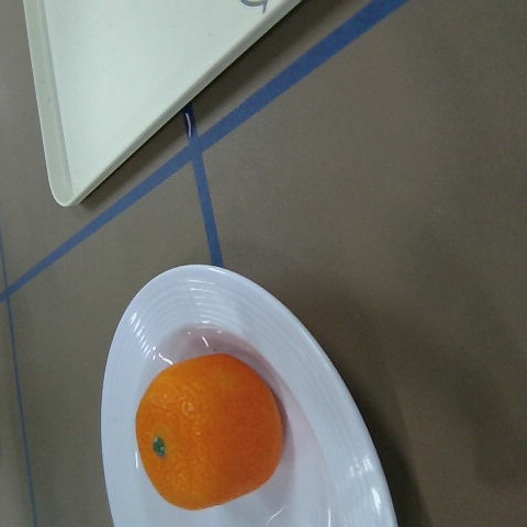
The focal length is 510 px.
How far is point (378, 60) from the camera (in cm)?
19.8
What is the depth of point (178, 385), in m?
0.22
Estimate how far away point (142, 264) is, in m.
0.34
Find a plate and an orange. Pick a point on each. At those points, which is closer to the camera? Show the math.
Plate: at (194, 310), depth ≈ 24.7 cm
Orange: at (206, 417), depth ≈ 20.5 cm
Depths: 20.5 < 24.7
Closer to the camera: orange
